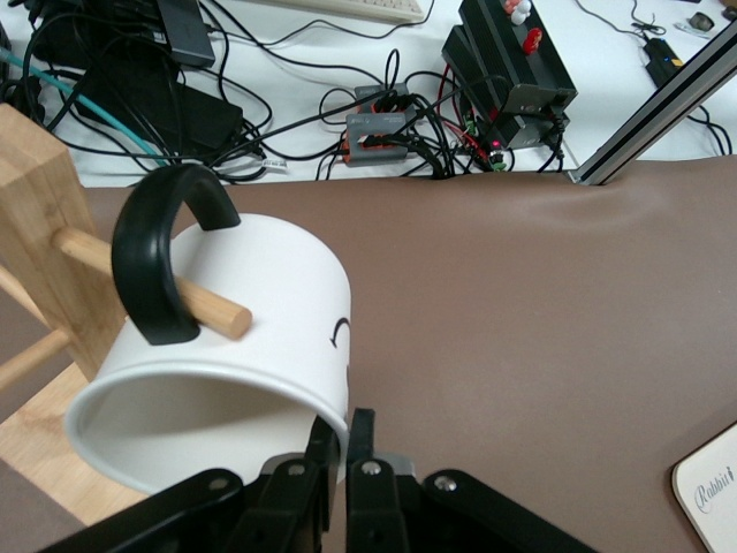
Prompt: For this image, is the rack peg at (214, 308) less than 30 centimetres away from the camera?
Response: Yes

Prompt: What distance is point (194, 228) from the camera at? Answer in centimetres. Write numbers in words.
Response: Seventeen centimetres

Prompt: Check the photo: how much farther is point (553, 50) than point (164, 431)? Answer in centimetres. Write numbers in words.
Response: Fifty-six centimetres

